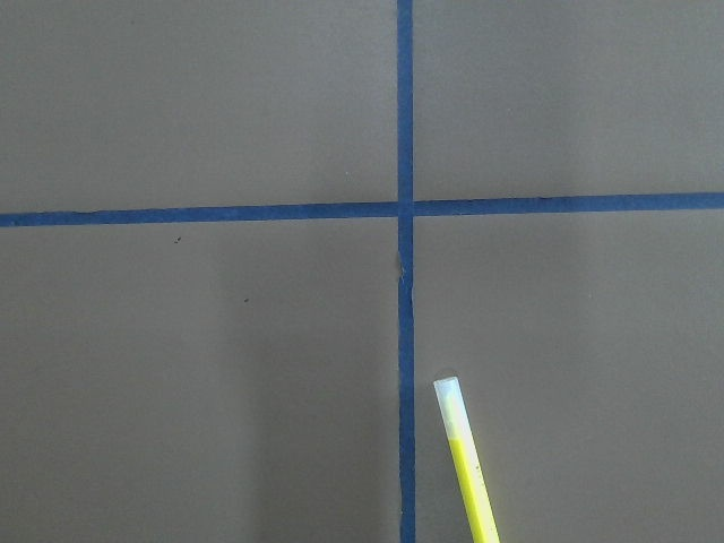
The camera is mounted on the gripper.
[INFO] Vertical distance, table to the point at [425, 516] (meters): 0.000
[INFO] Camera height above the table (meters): 0.346
